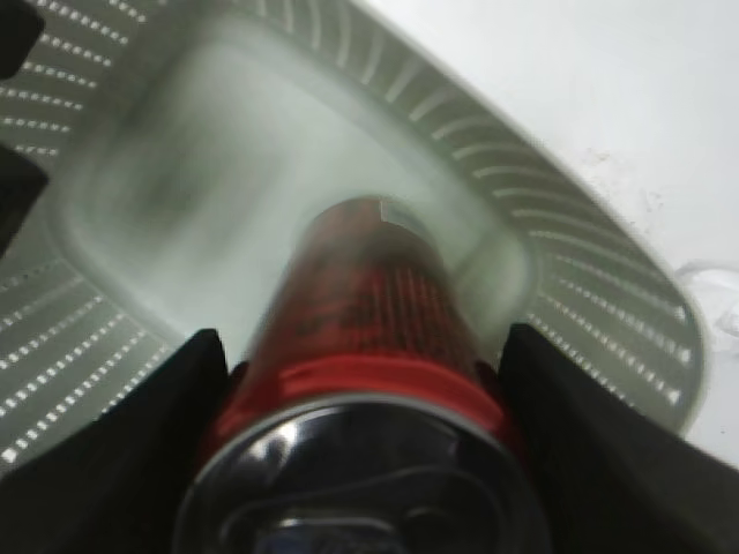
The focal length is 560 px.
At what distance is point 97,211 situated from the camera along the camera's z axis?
0.263 metres

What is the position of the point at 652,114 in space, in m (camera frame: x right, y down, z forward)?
(0.125, -0.063, 0.253)

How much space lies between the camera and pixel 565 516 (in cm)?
8.9

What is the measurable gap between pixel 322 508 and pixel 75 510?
2.9 cm

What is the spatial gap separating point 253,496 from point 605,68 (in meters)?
0.237

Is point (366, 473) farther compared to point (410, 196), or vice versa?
point (410, 196)

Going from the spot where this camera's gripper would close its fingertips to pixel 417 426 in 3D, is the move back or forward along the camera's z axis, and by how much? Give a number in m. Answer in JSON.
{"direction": "back", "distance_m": 0.046}

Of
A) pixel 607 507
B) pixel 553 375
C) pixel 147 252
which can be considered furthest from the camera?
pixel 147 252

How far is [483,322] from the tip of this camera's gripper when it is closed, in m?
0.160

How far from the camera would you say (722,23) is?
24.4 centimetres

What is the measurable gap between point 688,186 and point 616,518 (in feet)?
0.760

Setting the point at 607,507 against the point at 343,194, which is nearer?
the point at 607,507

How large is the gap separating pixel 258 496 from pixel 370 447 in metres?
0.016

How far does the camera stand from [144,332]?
0.917 ft

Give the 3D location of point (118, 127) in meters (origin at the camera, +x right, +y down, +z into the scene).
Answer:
(-0.112, -0.057, 0.253)

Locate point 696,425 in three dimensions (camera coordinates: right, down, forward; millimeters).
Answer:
(168, 88, 295)

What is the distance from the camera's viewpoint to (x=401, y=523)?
2.97 inches

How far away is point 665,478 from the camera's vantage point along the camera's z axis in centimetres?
6.9

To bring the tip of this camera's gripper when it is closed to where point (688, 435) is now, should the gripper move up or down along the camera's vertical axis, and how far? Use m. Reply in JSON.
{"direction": "down", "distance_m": 0.068}

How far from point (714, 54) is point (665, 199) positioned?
64 mm

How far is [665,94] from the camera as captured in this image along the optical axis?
0.251 metres

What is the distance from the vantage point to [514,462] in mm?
80

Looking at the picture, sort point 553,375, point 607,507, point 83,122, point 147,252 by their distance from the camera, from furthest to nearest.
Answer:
1. point 147,252
2. point 83,122
3. point 553,375
4. point 607,507

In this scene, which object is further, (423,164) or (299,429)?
(423,164)

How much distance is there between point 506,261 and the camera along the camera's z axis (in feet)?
0.881

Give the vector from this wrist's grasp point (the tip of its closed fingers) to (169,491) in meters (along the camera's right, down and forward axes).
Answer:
(-0.029, 0.010, -0.036)

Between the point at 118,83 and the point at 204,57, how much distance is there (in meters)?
0.039
